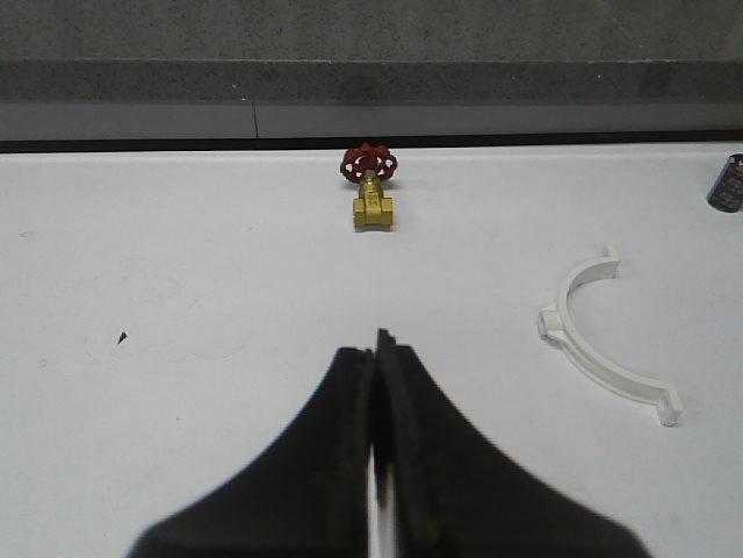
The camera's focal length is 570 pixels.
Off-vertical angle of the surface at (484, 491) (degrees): 50
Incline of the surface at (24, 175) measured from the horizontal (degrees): 0
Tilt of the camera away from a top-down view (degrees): 43
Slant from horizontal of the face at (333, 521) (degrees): 43
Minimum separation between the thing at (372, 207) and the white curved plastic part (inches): 5.7
